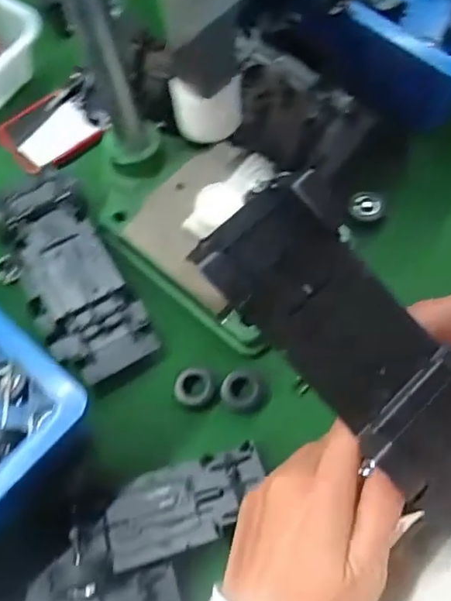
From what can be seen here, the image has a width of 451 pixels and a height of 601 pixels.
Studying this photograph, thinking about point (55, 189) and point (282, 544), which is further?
point (55, 189)

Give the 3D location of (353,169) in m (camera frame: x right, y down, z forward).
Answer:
(0.131, -0.132, 0.570)

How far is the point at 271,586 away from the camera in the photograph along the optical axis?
26.2 cm

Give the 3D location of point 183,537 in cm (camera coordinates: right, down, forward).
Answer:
(-3.2, 18.0, 42.0)

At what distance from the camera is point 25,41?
24.85 inches

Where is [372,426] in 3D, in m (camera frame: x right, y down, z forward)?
(0.076, 0.065, 0.286)

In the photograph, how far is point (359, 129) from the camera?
513mm

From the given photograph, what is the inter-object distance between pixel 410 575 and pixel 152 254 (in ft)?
1.104

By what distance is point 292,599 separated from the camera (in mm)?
258

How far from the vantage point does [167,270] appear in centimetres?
51.7

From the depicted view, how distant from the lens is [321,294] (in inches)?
10.98

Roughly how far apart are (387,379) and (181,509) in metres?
0.223

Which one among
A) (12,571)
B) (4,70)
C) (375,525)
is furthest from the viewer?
(4,70)

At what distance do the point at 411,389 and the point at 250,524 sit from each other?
109mm

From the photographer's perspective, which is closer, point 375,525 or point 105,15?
point 375,525

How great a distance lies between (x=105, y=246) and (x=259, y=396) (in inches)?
7.99

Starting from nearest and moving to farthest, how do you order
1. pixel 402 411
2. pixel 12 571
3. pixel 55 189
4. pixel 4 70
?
1. pixel 402 411
2. pixel 12 571
3. pixel 55 189
4. pixel 4 70

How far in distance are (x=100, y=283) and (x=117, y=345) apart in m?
0.060

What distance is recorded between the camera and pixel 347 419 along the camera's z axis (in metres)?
0.288

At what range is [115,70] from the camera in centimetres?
46.7

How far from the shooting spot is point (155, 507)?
0.440m

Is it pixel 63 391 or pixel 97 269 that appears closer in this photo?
pixel 63 391

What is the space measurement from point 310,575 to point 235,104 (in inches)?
10.95
